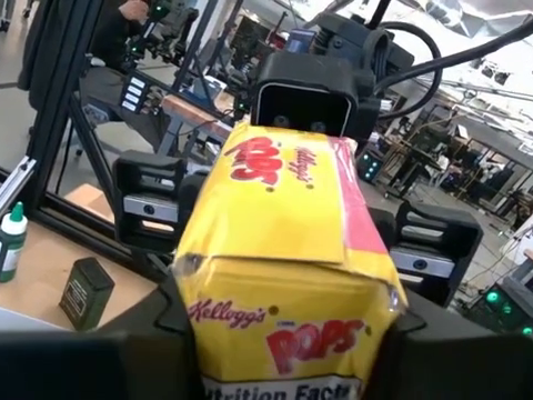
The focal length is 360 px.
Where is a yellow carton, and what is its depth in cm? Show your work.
Pixel: (291, 290)
Edges: (176, 262), (391, 262)
Size in pixels = 391 - 176 = 215 px
True size ~ 4.1 cm
Depth = focal length * true size / size in pixels = 360 * 4.1 / 215 = 6.9 cm
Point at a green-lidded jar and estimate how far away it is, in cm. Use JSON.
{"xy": [10, 235], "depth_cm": 45.1}
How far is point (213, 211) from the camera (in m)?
0.08
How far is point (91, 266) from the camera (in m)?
0.47
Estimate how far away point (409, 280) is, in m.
0.19
